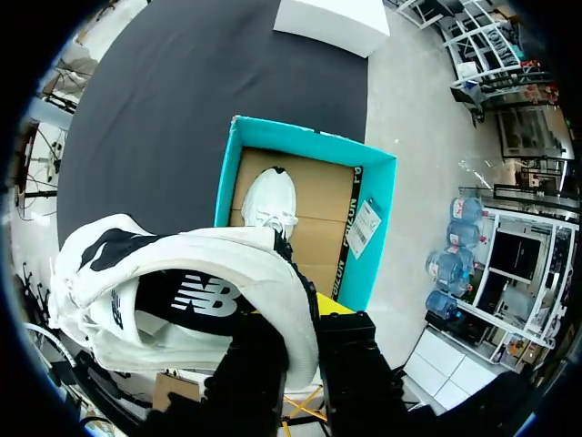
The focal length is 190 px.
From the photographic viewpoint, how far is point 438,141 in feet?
5.192

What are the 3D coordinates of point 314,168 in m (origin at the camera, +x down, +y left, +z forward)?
(-0.125, -0.021, 0.421)

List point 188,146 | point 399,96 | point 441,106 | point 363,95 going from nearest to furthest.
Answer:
point 188,146
point 363,95
point 399,96
point 441,106

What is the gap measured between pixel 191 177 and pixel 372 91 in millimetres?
1599

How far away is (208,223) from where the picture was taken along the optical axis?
0.377m

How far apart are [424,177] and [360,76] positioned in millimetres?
1490

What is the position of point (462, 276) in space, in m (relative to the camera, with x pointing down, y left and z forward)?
(0.520, -1.570, 1.372)

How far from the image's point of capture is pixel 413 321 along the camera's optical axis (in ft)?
6.070

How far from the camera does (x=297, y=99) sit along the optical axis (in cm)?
39.1

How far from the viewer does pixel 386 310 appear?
1640 millimetres

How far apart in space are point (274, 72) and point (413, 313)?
244.2 cm

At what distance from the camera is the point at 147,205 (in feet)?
1.066

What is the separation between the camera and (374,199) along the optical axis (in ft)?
1.192

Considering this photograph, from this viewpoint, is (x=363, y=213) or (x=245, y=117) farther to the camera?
(x=363, y=213)

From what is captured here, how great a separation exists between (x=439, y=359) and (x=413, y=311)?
91.2cm

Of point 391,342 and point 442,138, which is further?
point 391,342

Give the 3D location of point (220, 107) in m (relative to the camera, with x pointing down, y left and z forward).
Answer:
(-0.262, 0.190, 0.343)

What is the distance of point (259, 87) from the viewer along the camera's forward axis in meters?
0.360

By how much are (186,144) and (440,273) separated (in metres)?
2.132

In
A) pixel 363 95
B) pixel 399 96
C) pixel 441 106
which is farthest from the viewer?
pixel 441 106

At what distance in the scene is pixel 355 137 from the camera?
0.447 m

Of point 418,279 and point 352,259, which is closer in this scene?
point 352,259

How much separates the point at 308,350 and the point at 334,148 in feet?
1.063
